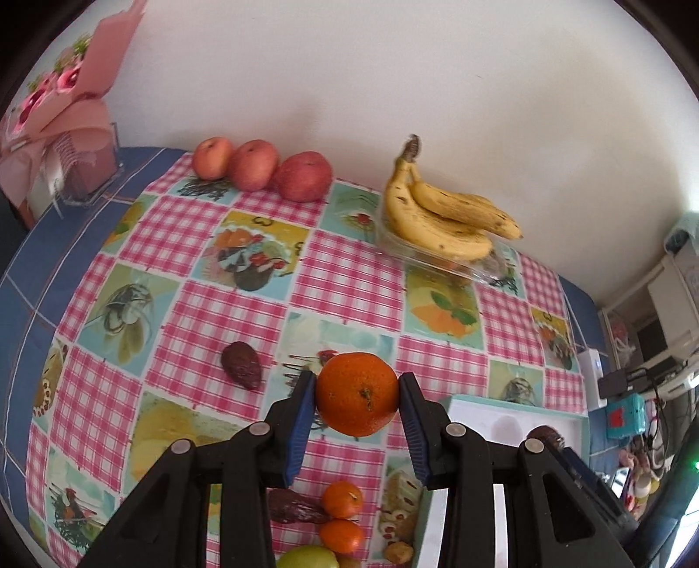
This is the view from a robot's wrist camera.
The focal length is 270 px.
<question>Tell me the distance between the camera and point (146, 228).</question>
<answer>Its depth is about 26.2 centimeters.</answer>
<question>Say the depth of point (281, 138).</question>
<answer>34.9 centimeters.</answer>
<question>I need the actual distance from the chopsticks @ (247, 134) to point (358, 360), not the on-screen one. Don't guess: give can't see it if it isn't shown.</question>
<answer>can't see it</answer>
<question>Find a round orange tangerine and give the pixel. Don't guess: give can't see it if it isn't shown.</question>
<answer>(357, 394)</answer>
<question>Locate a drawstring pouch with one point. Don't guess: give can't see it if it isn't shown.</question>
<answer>can't see it</answer>
